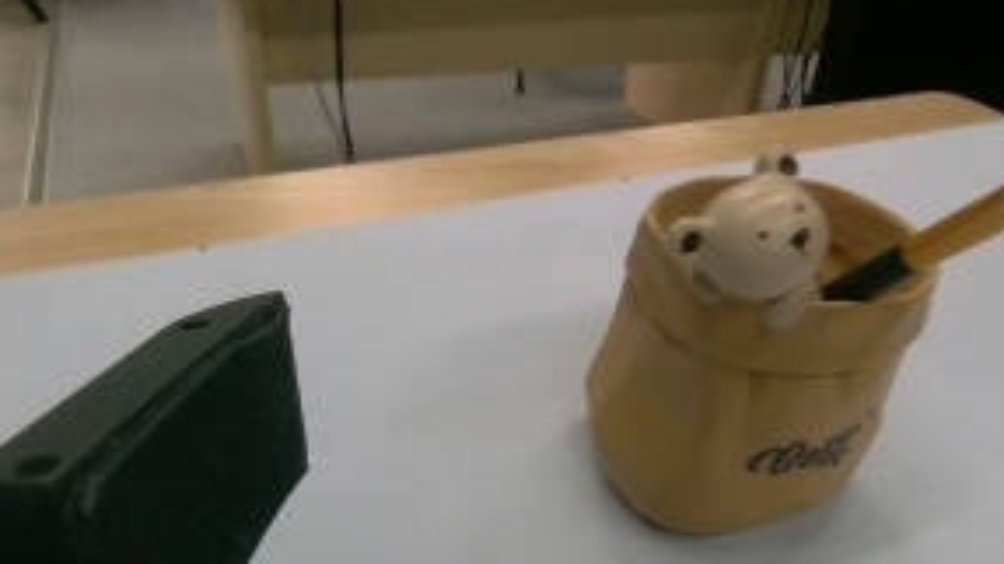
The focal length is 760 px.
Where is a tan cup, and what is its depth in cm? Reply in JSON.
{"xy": [736, 408], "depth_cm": 18.1}
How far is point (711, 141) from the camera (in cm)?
50.7
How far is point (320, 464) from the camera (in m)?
0.217
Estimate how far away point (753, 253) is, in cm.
15.3
